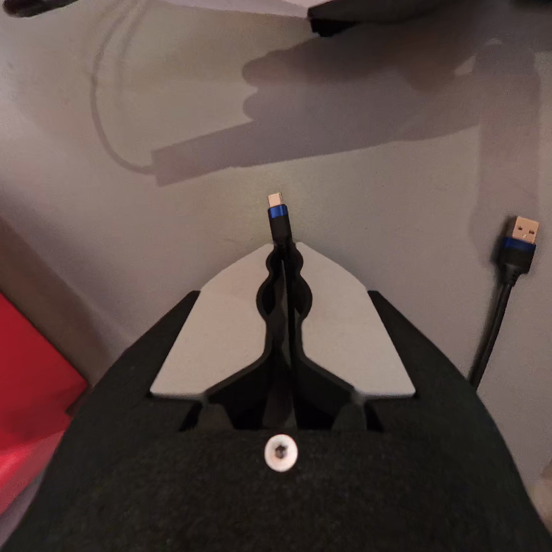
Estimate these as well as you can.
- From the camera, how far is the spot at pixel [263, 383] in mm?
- The spot at pixel [263, 383] sits 74mm from the camera.
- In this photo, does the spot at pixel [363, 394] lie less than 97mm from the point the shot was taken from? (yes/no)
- Yes.
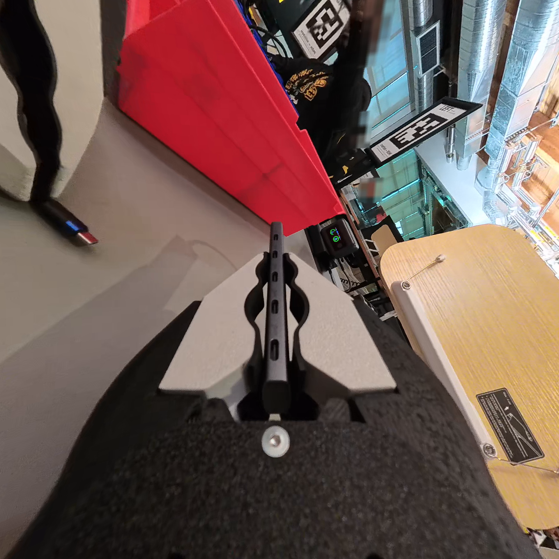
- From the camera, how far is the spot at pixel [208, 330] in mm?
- The spot at pixel [208, 330] sits 82mm from the camera.
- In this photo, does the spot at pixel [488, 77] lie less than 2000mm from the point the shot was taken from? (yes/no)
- No.
